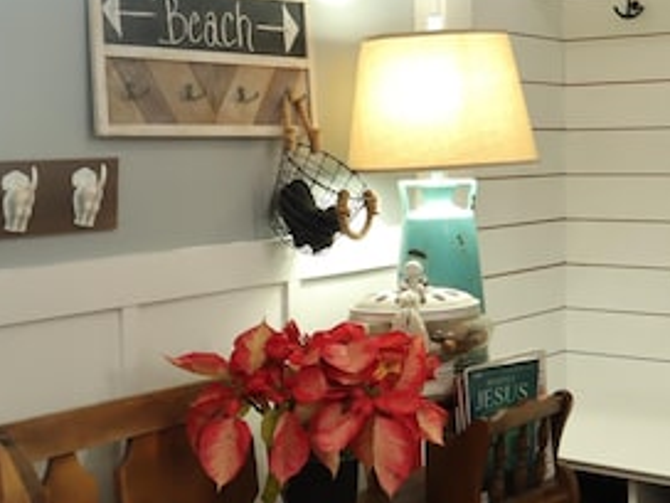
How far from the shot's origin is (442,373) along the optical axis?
2415mm

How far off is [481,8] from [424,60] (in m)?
0.68

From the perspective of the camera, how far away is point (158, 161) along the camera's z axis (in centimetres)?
238

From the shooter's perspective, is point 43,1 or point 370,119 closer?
point 43,1

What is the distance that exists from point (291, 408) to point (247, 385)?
0.08 metres

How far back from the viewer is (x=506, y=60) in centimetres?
268

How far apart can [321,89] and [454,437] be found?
0.84 metres

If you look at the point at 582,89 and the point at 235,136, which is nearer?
the point at 235,136

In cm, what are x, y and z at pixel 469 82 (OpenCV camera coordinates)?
(27, -34, 261)

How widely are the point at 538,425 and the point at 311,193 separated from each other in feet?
2.11

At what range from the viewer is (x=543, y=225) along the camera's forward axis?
354cm

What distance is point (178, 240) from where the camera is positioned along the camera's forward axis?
2.43 metres

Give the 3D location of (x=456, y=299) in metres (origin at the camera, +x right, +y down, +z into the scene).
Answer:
(0.24, 0.09, 2.55)

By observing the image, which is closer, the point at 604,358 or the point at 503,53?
the point at 503,53

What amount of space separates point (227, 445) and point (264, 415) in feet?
0.27

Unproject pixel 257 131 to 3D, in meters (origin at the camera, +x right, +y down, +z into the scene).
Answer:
(-0.15, -0.24, 2.56)

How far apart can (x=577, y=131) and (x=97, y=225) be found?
1767mm

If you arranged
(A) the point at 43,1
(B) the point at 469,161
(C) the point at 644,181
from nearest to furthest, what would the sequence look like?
1. (A) the point at 43,1
2. (B) the point at 469,161
3. (C) the point at 644,181

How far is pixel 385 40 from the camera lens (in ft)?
8.66

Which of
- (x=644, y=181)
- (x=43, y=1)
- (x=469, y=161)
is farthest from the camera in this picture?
(x=644, y=181)

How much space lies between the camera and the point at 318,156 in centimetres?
270

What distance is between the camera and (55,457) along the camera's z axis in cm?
211

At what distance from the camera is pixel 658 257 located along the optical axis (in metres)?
3.50
